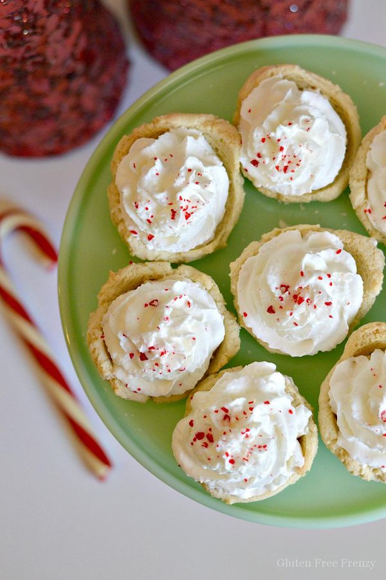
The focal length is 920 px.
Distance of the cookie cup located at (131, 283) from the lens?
roughly 17.3in
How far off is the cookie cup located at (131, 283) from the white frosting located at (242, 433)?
roughly 3.6in
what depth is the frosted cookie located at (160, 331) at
roughly 16.3in
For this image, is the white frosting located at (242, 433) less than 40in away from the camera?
yep
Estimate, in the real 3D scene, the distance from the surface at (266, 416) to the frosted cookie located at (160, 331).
roughly 2.4in
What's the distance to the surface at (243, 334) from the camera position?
roughly 17.5in
